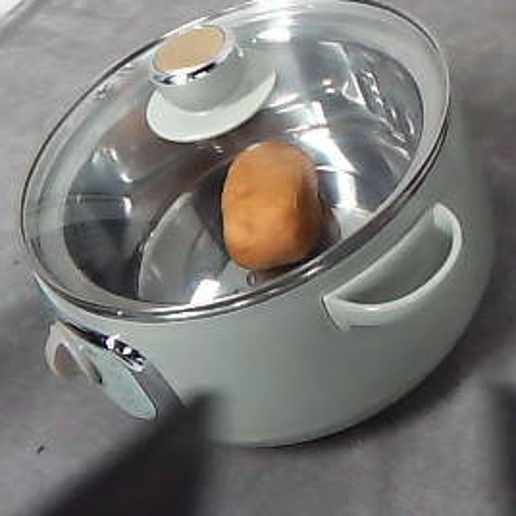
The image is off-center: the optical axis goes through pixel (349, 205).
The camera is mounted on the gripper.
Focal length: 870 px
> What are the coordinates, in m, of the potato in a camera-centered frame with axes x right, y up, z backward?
(-0.044, 0.003, -0.481)
